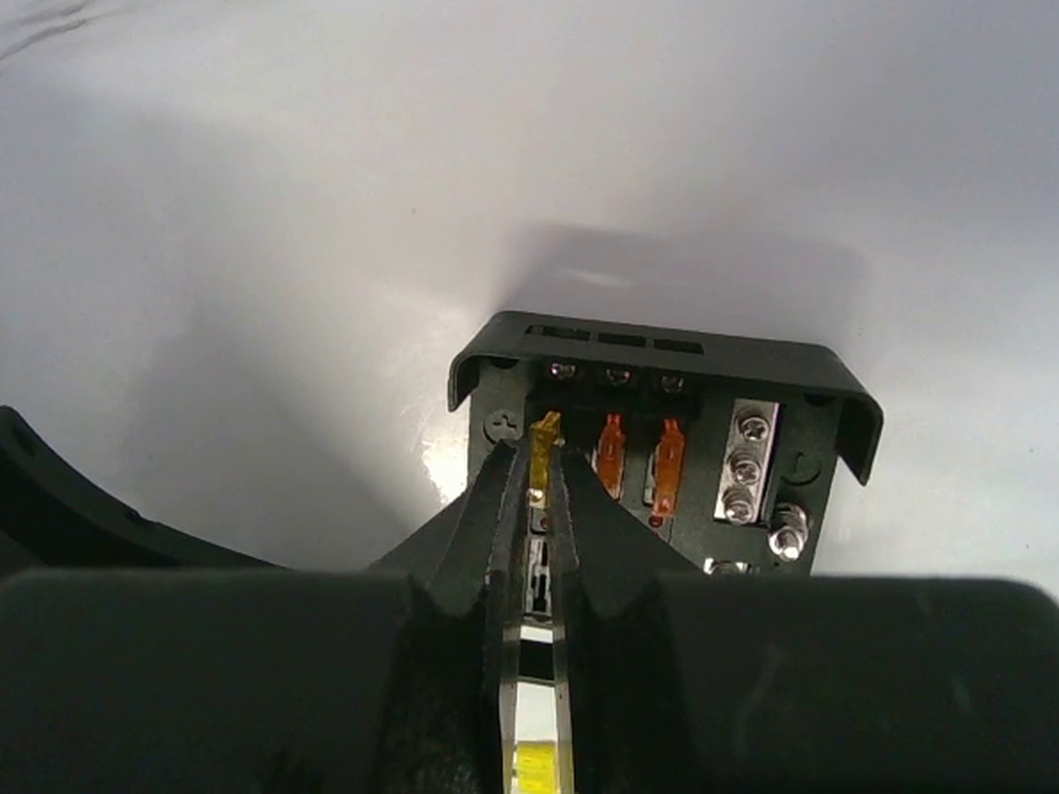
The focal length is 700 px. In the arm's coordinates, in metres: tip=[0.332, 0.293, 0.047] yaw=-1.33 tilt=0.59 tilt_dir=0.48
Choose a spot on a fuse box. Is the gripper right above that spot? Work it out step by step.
Fuse box: pixel (761, 384)
Spot straight below the gripper: (534, 434)
Error right in the picture ≈ 0.049 m
Error up in the picture ≈ 0.015 m
Picture right, in the arm's axes = (cos(yaw), sin(yaw)) = (cos(-1.33), sin(-1.33)) = (0.238, -0.971)
Picture up, in the arm's axes = (-sin(yaw), cos(yaw)) = (0.971, 0.238)
Move = error right · picture right + error up · picture up = 0.049 · (0.238, -0.971) + 0.015 · (0.971, 0.238) = (0.026, -0.044) m
Goal = tip + move = (0.332, 0.293) + (0.026, -0.044) = (0.358, 0.249) m
Length of the move = √(0.026² + (-0.044)²) = 0.051 m
Lined up (within 0.02 m)? 0.051 ≥ 0.02, so no
